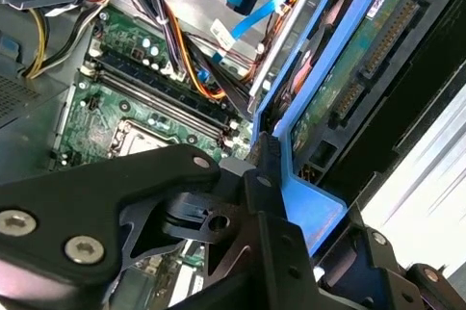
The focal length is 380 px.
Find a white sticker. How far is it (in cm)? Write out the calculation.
Location: (220, 31)
Edges: (214, 22), (230, 47)
Span in the image = √((230 - 214)² + (47 - 22)²) = 30 px
Real span ≈ 2.5 cm
Depth = focal length × real span / span in the image = 380 × 2.5 / 30 = 31.7 cm
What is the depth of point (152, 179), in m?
0.094
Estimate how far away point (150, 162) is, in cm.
9.9
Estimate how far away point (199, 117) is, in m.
0.384
